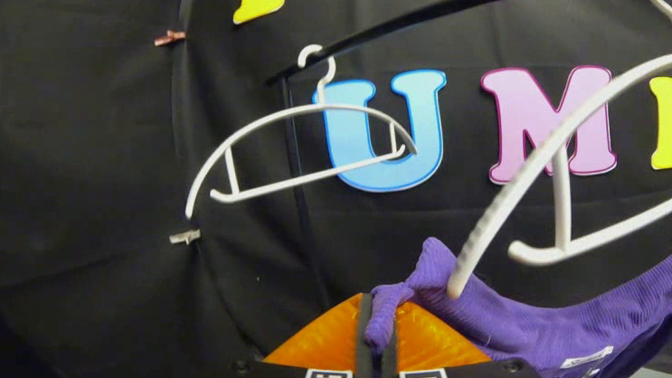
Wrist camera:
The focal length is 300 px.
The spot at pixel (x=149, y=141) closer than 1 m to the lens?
yes
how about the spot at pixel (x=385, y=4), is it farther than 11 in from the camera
yes
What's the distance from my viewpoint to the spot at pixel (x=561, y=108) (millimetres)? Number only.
467
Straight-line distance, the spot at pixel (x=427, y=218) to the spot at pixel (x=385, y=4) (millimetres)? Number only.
603
